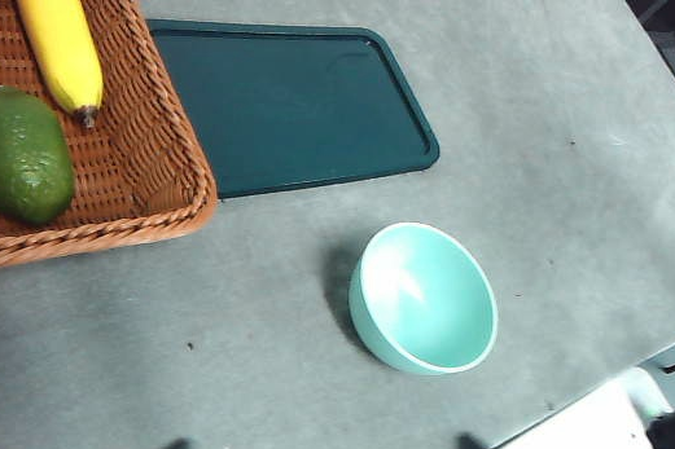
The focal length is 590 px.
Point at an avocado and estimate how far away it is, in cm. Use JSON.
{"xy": [21, 161], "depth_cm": 32.1}
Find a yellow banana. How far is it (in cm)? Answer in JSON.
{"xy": [55, 25], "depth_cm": 37.9}
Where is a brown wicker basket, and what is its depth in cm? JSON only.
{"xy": [144, 177], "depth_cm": 39.6}
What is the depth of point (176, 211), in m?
0.353
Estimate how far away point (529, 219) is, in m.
0.615
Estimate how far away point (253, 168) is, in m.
0.469
